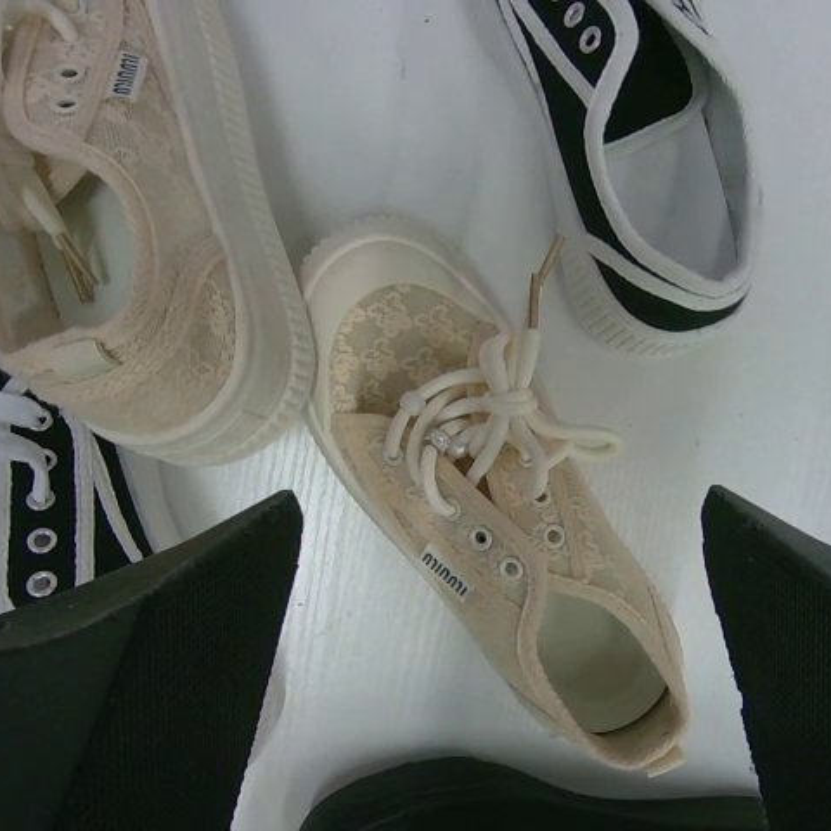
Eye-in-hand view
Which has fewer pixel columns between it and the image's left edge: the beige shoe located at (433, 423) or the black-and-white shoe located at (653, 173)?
The beige shoe.

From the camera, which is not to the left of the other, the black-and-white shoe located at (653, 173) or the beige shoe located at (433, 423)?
The black-and-white shoe.

